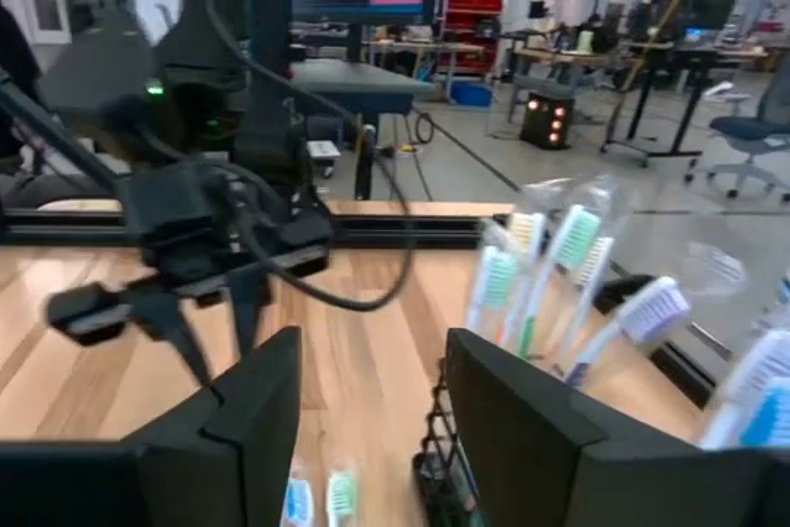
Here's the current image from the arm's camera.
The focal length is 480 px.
To be in line with the caddy at (448, 466), the fingertips should slide 6 centimetres to the right.
The caddy at (448, 466) lies ahead of the gripper tips, along the gripper axis, by 14 centimetres.
